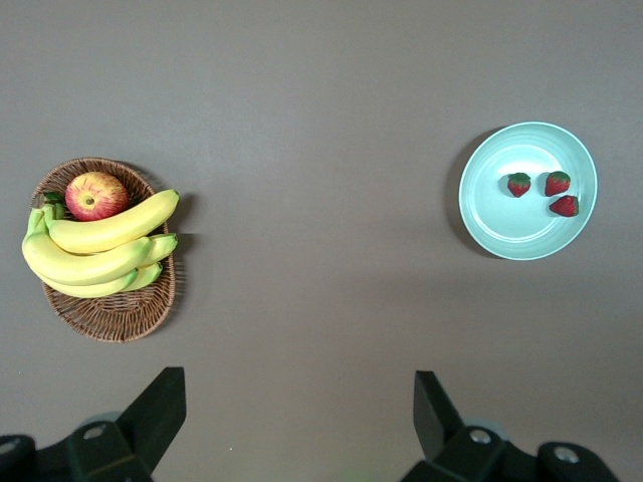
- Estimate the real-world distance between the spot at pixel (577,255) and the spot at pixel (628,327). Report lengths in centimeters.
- 14.9 cm
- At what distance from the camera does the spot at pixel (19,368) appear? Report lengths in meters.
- 0.639 m
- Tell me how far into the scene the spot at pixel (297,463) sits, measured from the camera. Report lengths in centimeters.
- 66.3 cm
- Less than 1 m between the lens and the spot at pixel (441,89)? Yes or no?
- yes
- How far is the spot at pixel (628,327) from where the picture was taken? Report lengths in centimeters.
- 61.3 cm
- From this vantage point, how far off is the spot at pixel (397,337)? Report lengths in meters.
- 0.622 m
